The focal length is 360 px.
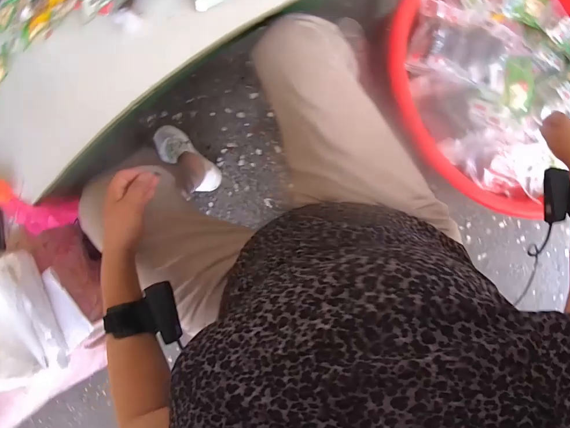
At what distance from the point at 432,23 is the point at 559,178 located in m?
0.454

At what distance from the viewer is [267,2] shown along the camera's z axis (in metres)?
0.365

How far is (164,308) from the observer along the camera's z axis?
398 mm

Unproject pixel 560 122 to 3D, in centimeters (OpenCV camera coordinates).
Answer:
(37.0, -13.2, 36.7)

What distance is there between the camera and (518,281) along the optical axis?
779 mm

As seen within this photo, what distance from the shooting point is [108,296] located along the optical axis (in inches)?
14.52

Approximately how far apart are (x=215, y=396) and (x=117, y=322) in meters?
0.223

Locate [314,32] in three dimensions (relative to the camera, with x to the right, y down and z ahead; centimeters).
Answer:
(2.5, -21.9, 39.1)

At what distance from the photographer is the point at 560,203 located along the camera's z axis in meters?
0.333

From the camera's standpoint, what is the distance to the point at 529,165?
0.599 meters

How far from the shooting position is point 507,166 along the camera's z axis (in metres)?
0.609

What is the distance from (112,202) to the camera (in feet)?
1.297

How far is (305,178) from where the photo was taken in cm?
44.6

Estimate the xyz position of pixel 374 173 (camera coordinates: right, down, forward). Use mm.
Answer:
(100, -46, 391)
